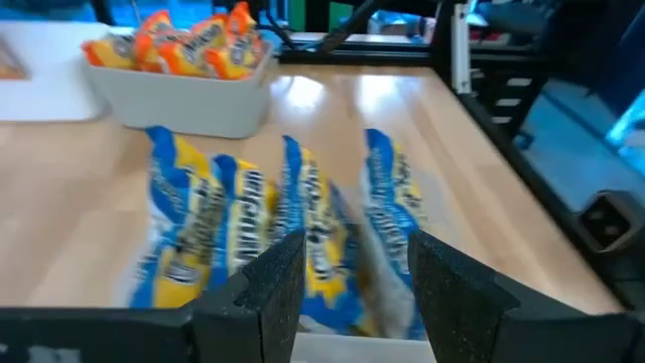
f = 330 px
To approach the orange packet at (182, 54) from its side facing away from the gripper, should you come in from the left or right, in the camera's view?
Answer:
left
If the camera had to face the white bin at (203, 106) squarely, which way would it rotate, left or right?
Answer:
left
